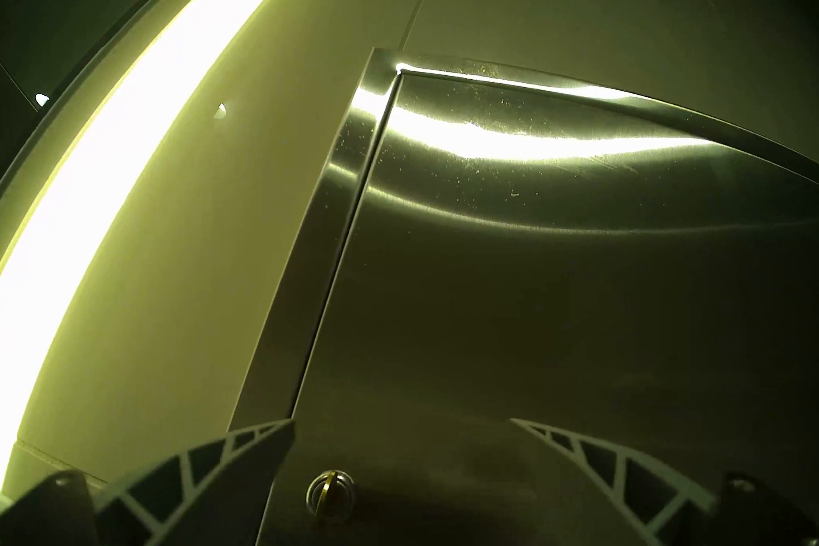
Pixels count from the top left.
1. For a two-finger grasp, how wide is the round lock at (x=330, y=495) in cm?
2.0
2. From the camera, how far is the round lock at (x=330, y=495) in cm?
15.1
